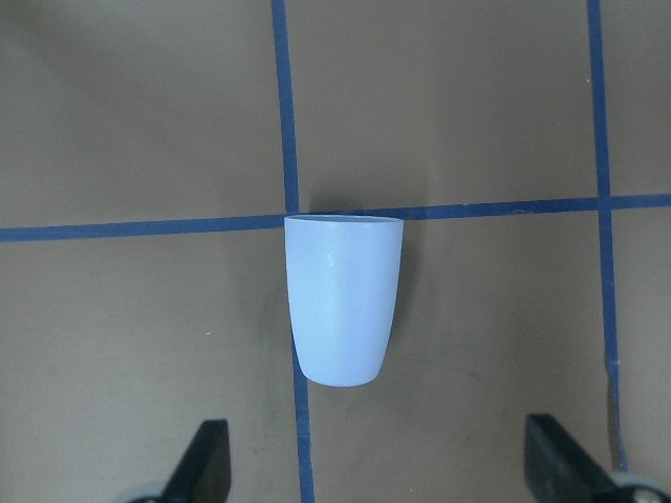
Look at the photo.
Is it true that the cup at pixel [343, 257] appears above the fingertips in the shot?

Yes

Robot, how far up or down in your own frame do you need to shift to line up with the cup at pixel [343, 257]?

Up by 4.2 cm

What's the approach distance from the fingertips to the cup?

13.1 cm

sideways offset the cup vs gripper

Left by 1.0 cm

